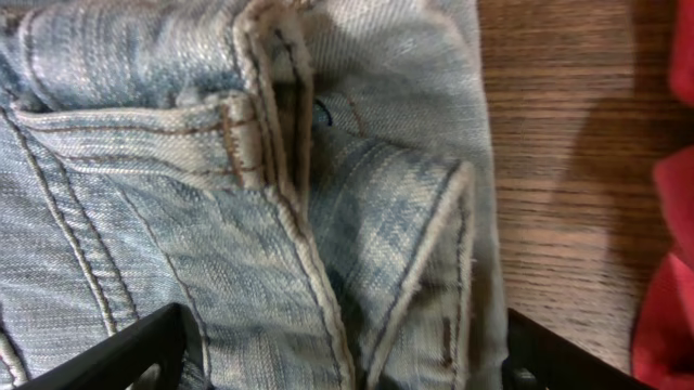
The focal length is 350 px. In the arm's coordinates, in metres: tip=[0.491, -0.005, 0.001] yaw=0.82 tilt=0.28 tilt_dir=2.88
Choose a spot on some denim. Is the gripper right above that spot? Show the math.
Denim: at (218, 195)
Spot straight below the gripper: (343, 322)
Offset right in the picture ≈ -0.022 m
Offset up in the picture ≈ 0.038 m
Picture right, in the arm's axes = (cos(yaw), sin(yaw)) = (cos(0.82), sin(0.82)) = (0.682, 0.731)
Picture up, in the arm's axes = (-sin(yaw), cos(yaw)) = (-0.731, 0.682)
Move = offset right × picture right + offset up × picture up = -0.022 × (0.682, 0.731) + 0.038 × (-0.731, 0.682) = (-0.043, 0.010) m
Target = tip + move = (0.491, -0.005) + (-0.043, 0.010) = (0.448, 0.005) m
Length of the move = √((-0.043)² + 0.010²) = 0.044 m
Lined up (within 0.02 m)? 0.044 ≥ 0.02, so no
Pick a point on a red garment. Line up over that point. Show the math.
Red garment: at (664, 336)
Spot straight below the gripper: (343, 322)
Offset right in the picture ≈ 0.081 m
Offset up in the picture ≈ 0.000 m
Picture right, in the arm's axes = (cos(yaw), sin(yaw)) = (cos(0.82), sin(0.82)) = (0.682, 0.731)
Picture up, in the arm's axes = (-sin(yaw), cos(yaw)) = (-0.731, 0.682)
Move = offset right × picture right + offset up × picture up = 0.081 × (0.682, 0.731) + 0.000 × (-0.731, 0.682) = (0.055, 0.059) m
Target = tip + move = (0.491, -0.005) + (0.055, 0.059) = (0.546, 0.054) m
Length of the move = √(0.055² + 0.059²) = 0.081 m
Lined up before the move (within 0.02 m)? 0.081 ≥ 0.02, so no
